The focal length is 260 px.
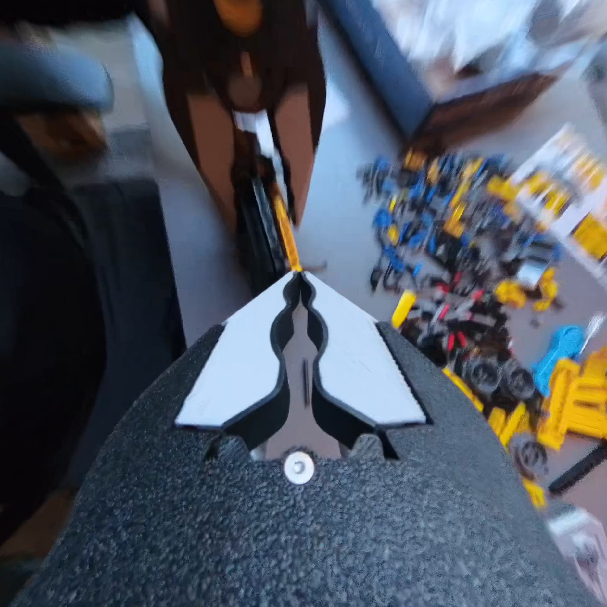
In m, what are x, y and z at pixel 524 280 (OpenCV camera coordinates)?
(0.241, -0.025, 0.288)

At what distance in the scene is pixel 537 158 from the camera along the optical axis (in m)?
0.329

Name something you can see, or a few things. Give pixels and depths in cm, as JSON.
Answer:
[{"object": "blue box", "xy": [387, 73], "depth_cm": 28.8}]

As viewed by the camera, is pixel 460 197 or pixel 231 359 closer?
pixel 231 359

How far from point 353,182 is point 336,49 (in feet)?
0.587

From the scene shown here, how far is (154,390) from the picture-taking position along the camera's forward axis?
0.071 meters

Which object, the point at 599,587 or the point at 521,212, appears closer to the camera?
the point at 599,587

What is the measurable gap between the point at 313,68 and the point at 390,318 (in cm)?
21.6

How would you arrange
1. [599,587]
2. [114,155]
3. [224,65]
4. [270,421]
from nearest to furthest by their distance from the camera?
1. [270,421]
2. [224,65]
3. [599,587]
4. [114,155]

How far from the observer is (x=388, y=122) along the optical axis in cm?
31.3

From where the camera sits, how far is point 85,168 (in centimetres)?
93.3

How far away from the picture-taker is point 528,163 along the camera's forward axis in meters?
0.327

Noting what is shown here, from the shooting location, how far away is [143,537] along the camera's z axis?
43 mm

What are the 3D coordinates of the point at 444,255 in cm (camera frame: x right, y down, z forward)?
(15.5, -5.3, 28.8)

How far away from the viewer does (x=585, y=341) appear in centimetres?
29.2

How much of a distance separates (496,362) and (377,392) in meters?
0.282

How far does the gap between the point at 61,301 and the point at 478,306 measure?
0.445 m

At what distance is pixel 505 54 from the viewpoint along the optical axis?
293 mm
